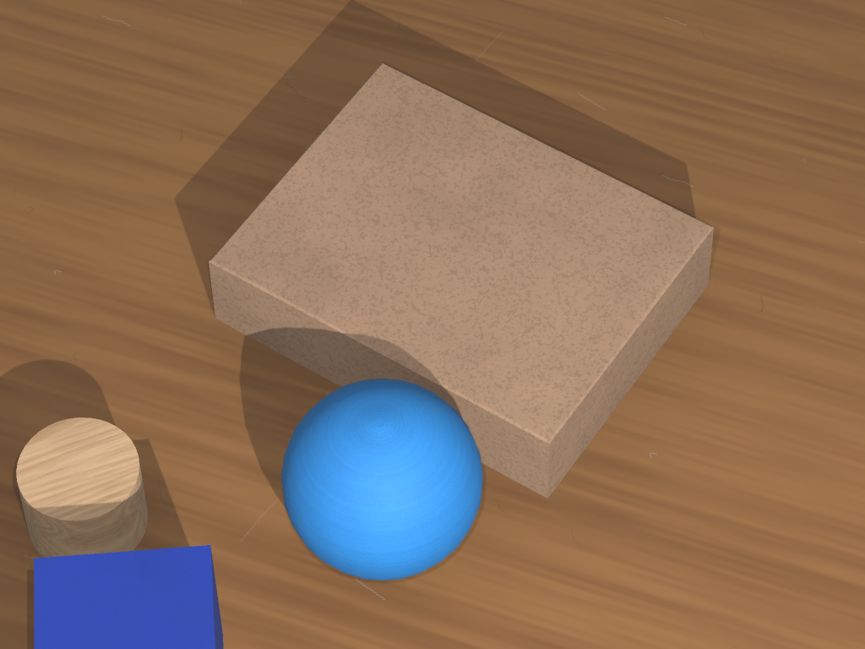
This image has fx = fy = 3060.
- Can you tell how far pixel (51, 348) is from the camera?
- 108.8 cm.
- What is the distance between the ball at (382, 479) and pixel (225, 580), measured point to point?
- 8.2 cm.
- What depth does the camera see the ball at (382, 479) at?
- 98.1 cm.
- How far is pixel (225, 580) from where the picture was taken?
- 103.2 cm.
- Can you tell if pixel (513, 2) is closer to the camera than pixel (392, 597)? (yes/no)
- No.
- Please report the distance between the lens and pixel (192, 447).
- 106.3 cm.
